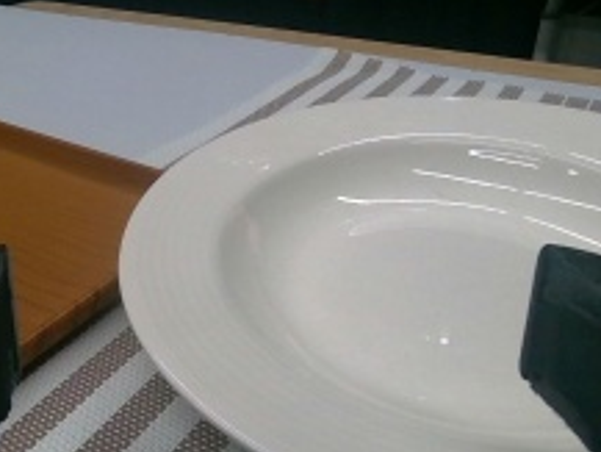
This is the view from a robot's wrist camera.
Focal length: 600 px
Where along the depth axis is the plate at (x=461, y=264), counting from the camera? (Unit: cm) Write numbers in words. twenty-two centimetres
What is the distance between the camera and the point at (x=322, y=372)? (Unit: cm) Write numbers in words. seventeen centimetres
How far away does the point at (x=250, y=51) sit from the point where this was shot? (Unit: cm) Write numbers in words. forty-seven centimetres
